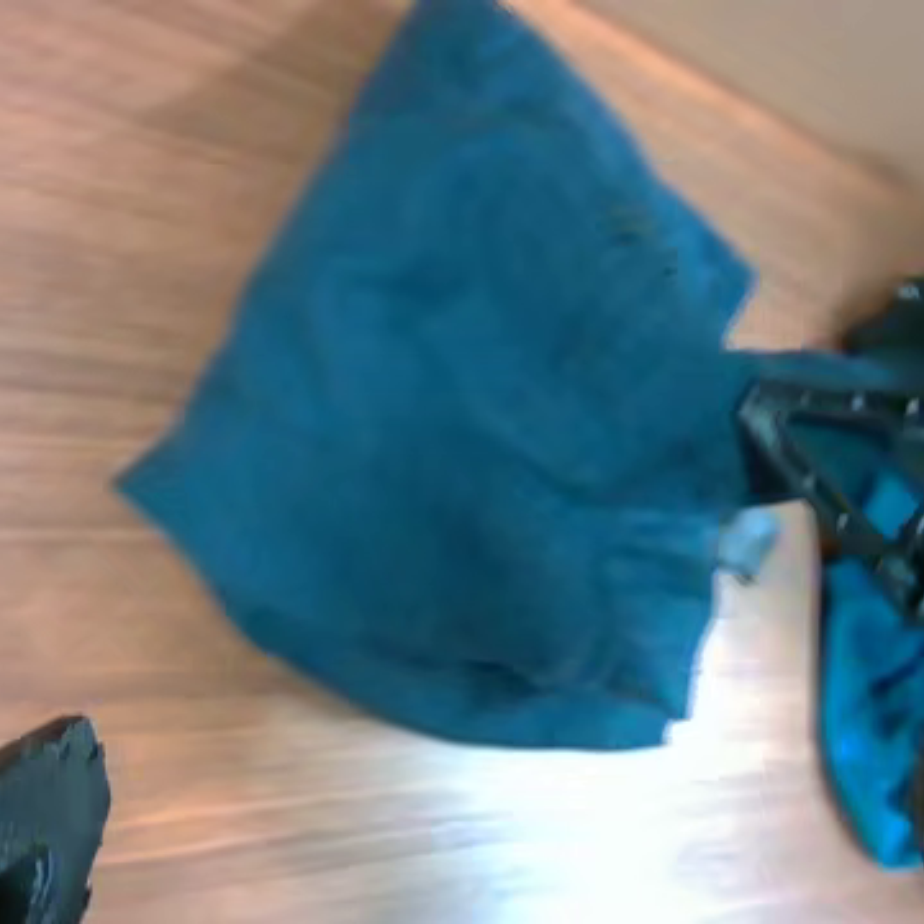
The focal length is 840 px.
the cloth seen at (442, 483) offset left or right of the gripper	Left 27 millimeters.
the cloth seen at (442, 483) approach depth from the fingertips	218 millimeters.
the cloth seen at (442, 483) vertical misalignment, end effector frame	Down 78 millimeters.
